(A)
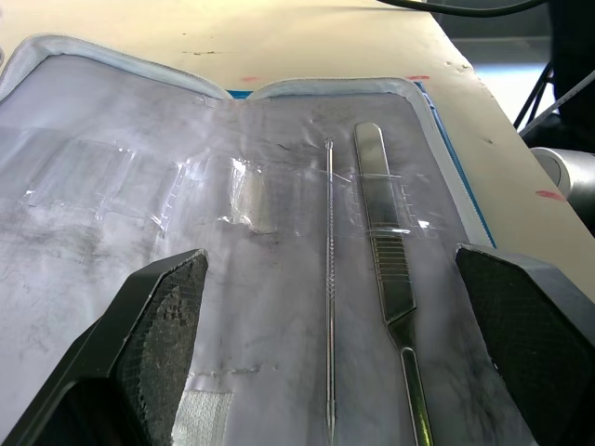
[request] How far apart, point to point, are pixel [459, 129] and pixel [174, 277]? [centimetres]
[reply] Roughly 14.5 cm.
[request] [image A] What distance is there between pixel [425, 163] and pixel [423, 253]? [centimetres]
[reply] Roughly 4.5 cm.
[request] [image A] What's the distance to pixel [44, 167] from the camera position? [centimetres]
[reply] Roughly 12.0 cm.
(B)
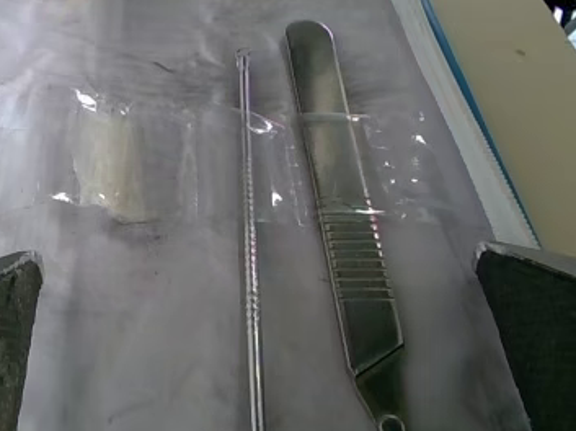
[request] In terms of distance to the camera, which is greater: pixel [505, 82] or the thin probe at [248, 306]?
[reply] Pixel [505, 82].
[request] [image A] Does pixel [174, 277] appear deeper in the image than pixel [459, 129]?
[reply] No.
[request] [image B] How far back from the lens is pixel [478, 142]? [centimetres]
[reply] Roughly 13.4 cm.
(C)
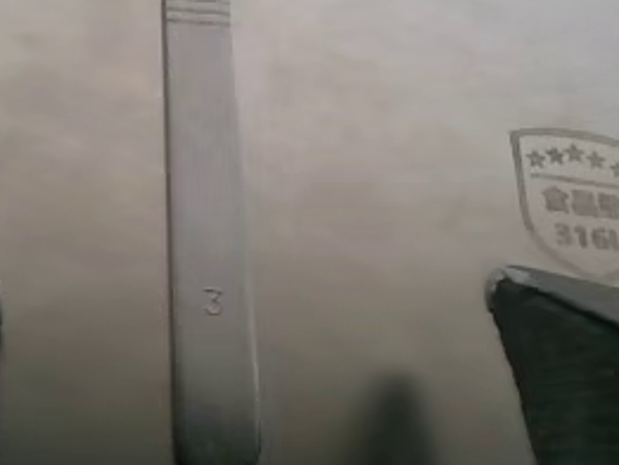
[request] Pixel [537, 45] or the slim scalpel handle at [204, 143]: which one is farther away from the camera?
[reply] Pixel [537, 45].
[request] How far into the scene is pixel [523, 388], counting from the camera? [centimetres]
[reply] Roughly 10.2 cm.
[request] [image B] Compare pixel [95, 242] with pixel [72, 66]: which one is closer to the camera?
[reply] Pixel [95, 242].
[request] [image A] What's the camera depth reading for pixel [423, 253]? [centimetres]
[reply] Roughly 11.2 cm.
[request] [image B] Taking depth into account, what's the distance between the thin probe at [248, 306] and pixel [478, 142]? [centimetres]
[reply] Roughly 6.0 cm.
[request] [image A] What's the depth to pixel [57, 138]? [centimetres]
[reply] Roughly 12.8 cm.
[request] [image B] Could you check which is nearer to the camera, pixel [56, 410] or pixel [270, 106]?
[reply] Pixel [56, 410].
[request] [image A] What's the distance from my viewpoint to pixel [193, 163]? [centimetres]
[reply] Roughly 13.8 cm.
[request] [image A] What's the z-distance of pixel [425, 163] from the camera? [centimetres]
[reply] Roughly 14.2 cm.
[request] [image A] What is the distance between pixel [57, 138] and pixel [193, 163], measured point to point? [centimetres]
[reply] Roughly 4.7 cm.
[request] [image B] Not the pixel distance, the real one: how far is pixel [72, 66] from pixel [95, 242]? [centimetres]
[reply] Roughly 5.1 cm.
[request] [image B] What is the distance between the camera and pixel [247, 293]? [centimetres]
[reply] Roughly 10.7 cm.
